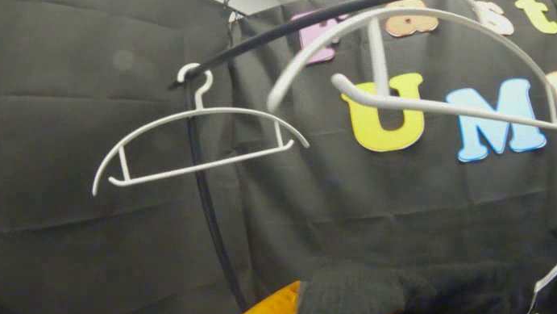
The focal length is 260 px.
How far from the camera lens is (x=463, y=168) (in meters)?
0.811

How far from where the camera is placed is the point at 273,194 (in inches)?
45.82

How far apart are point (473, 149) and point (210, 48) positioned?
55.50 inches

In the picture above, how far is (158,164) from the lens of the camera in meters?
0.909

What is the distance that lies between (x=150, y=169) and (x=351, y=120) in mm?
843

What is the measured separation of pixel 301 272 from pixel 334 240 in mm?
236

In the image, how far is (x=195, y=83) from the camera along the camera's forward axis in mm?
496

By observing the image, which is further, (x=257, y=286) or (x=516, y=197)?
(x=257, y=286)

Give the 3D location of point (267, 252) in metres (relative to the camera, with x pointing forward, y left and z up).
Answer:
(1.130, 0.063, -0.502)

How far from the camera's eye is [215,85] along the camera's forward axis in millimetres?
1252

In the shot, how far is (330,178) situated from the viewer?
1067mm

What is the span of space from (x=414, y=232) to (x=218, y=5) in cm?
185.4

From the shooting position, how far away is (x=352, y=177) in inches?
40.35

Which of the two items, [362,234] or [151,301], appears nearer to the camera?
[151,301]

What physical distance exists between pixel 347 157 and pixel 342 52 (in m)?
0.581

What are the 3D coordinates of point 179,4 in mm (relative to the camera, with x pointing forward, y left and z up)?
(1126, 590, 944)

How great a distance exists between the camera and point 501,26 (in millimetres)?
734

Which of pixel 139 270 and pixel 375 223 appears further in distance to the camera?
pixel 375 223

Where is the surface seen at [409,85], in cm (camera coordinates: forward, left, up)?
(95.1, -55.0, 34.8)

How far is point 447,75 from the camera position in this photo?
34.59 inches

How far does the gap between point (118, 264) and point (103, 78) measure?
0.729 meters
